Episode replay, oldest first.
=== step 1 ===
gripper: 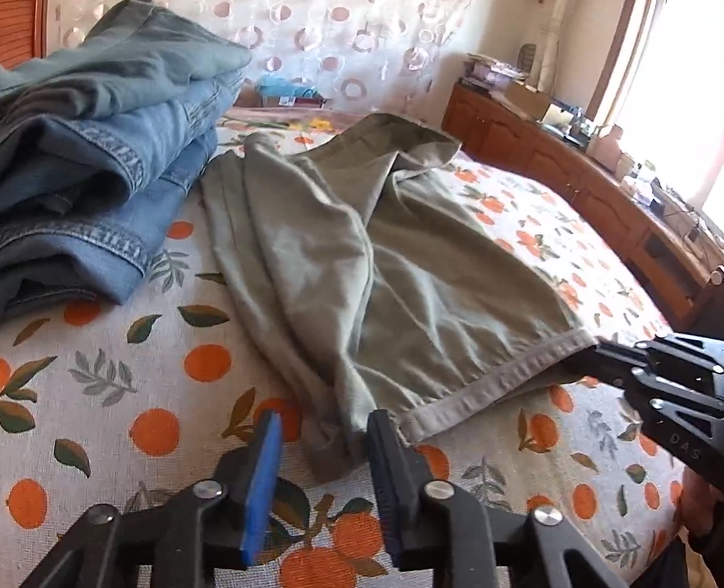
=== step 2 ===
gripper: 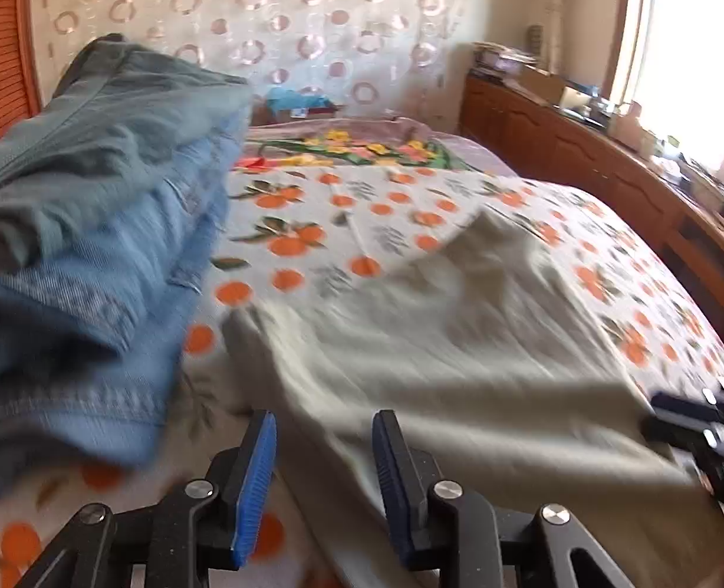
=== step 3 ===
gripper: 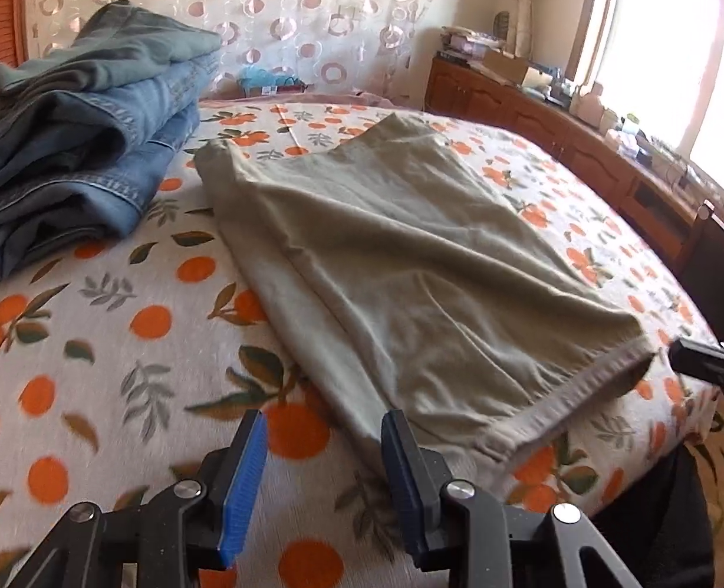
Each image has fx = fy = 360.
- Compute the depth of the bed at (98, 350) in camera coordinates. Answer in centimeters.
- Approximately 12.9 cm
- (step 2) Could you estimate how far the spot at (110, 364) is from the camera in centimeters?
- Approximately 11.5 cm
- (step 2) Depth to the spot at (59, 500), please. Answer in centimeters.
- Approximately 9.7 cm
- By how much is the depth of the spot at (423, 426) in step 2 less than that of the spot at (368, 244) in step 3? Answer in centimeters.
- 5.4 cm
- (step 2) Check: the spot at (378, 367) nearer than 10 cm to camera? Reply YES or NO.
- NO
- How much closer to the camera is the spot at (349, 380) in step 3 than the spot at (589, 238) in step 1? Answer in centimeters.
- 28.6 cm
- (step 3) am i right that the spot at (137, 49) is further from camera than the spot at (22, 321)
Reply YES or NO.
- YES
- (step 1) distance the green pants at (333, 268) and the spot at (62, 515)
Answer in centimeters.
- Approximately 16.4 cm
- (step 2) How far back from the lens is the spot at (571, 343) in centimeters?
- Approximately 18.6 cm
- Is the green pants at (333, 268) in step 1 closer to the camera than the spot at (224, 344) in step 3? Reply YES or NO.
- NO
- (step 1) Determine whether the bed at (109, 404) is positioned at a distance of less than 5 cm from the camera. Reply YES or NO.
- NO
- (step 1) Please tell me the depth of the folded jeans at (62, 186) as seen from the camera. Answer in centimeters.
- Approximately 11.6 cm
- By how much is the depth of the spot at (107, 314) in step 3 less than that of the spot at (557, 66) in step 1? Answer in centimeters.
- 154.9 cm
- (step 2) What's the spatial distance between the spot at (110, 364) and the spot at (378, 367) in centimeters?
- Approximately 12.0 cm
